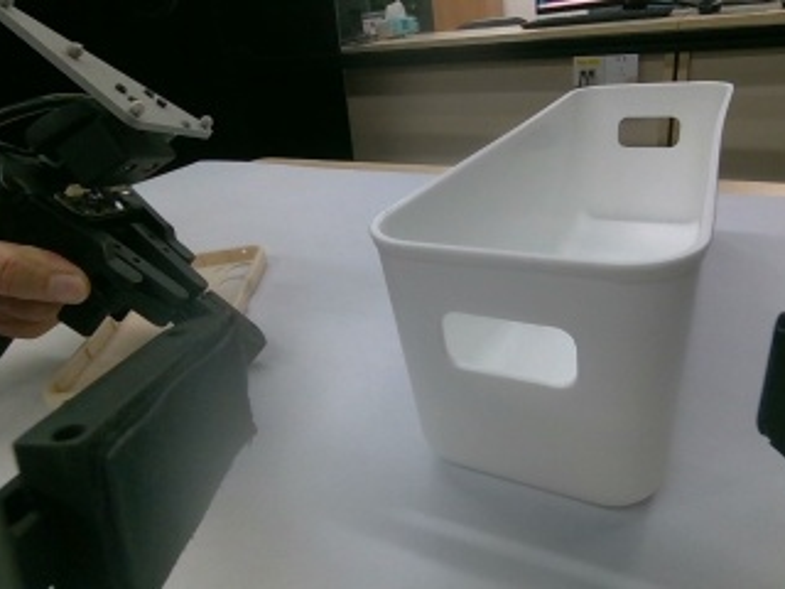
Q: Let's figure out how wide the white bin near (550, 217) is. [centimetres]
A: 8.8
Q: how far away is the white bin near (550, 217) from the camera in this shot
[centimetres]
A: 34.1
